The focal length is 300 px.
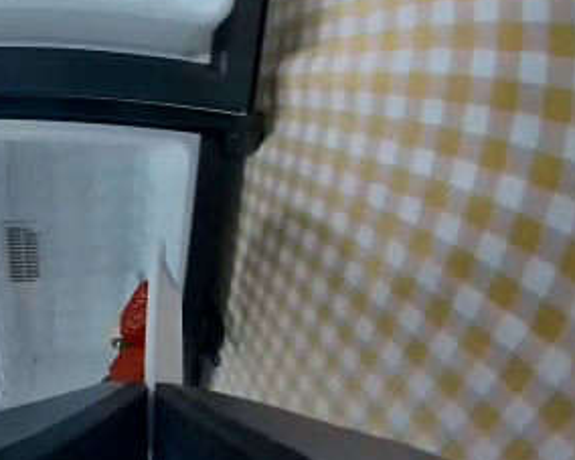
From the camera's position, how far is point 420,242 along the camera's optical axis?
0.144 m

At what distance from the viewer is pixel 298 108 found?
8.31 inches

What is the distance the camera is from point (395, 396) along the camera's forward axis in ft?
0.477

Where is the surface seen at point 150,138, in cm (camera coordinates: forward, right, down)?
(21.4, -10.0, -7.3)

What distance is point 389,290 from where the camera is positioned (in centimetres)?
15.5

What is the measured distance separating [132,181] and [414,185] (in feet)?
1.211

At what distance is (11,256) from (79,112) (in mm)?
332

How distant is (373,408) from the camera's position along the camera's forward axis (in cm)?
15.5

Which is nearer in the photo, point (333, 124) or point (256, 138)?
point (333, 124)

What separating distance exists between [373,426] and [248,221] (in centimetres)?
18.0

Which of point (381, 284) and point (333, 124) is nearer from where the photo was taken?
point (381, 284)

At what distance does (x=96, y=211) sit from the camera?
1.232ft

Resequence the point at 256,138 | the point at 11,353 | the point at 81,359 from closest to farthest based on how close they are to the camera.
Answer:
1. the point at 256,138
2. the point at 11,353
3. the point at 81,359

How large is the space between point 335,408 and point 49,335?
0.461 m

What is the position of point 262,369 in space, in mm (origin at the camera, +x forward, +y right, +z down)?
(245, -15, 115)

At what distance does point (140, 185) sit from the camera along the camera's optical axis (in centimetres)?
39.0

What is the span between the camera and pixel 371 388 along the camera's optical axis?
0.520 ft
